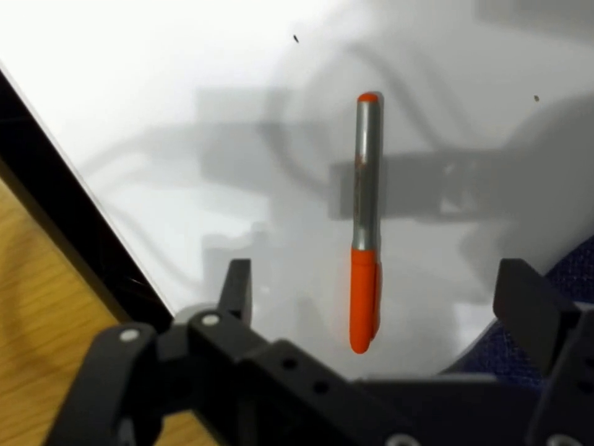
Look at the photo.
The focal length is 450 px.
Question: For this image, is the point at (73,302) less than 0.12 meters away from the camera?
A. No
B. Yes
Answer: A. No

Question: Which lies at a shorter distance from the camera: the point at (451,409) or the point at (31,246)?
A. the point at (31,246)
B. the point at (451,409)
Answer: B. the point at (451,409)

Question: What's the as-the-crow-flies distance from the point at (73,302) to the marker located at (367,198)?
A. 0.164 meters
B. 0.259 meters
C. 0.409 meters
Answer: A. 0.164 meters

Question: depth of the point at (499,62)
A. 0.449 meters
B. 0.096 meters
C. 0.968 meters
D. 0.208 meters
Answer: D. 0.208 meters

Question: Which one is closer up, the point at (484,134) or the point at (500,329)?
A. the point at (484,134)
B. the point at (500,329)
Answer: A. the point at (484,134)

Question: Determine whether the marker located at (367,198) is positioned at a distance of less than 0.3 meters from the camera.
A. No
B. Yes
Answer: B. Yes

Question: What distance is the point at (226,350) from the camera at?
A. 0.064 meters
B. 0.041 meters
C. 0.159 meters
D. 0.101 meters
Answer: D. 0.101 meters

